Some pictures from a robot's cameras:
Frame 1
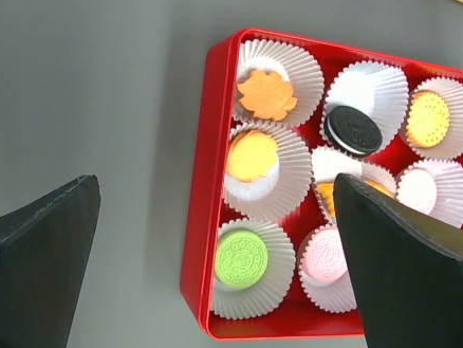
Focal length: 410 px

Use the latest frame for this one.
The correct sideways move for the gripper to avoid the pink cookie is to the left.
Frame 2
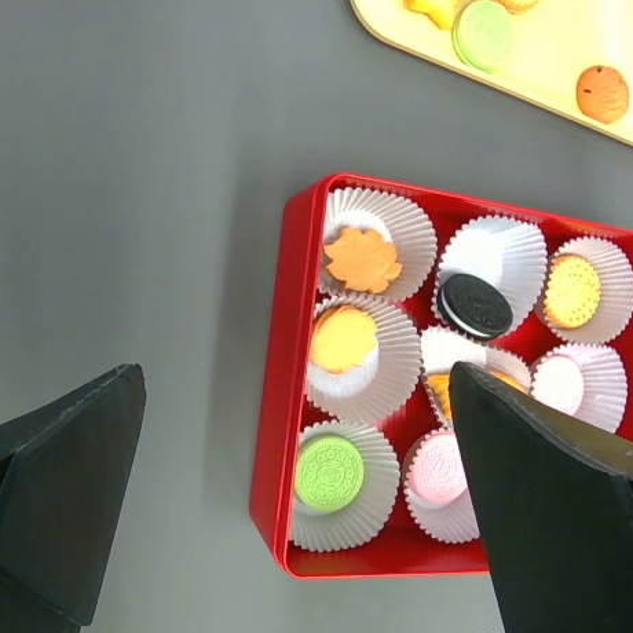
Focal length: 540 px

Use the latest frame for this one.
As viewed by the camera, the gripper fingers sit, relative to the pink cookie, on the left.
